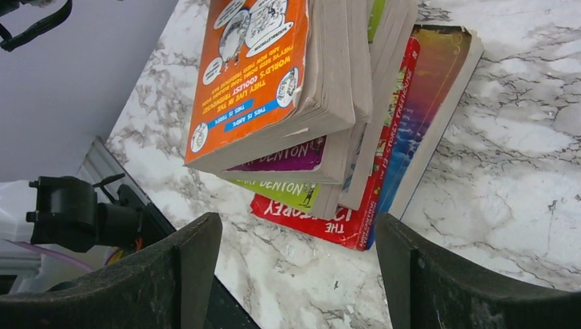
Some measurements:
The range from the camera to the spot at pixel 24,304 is 1.9 inches.
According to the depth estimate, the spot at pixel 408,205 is 12.3 inches from the camera.
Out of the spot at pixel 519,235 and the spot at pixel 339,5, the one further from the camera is the spot at pixel 519,235.
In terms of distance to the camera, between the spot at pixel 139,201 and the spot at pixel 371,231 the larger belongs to the spot at pixel 139,201.
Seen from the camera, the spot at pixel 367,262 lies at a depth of 12.6 inches.
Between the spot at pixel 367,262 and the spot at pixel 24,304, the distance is 11.8 inches.
